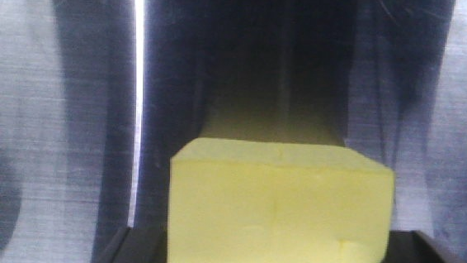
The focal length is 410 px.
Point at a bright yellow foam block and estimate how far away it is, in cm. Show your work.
Position in the image: (279, 226)
Endpoints: (168, 249), (381, 257)
Size in the image = √((381 − 168)² + (257 − 249)²) = 213 px
Physical size ≈ 5.1 cm
Depth = focal length × physical size / size in the image = 410 × 5.1 / 213 = 9.8 cm
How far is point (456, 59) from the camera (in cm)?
16.6
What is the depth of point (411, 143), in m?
0.171
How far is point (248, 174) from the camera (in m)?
0.096
